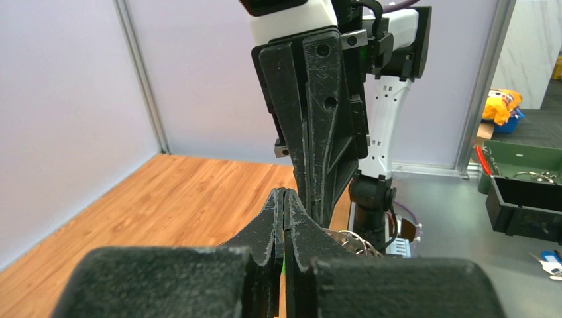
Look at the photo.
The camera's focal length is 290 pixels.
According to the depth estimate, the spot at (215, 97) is 94.7 cm from the camera.
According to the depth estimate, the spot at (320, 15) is 17.1 cm from the camera.
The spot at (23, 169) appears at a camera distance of 65.6 cm.
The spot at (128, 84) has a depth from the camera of 92.6 cm.
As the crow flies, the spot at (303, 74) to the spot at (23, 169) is 78.4 cm.
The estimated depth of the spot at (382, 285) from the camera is 3.2 cm.
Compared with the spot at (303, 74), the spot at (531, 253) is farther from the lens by 38.4 cm.
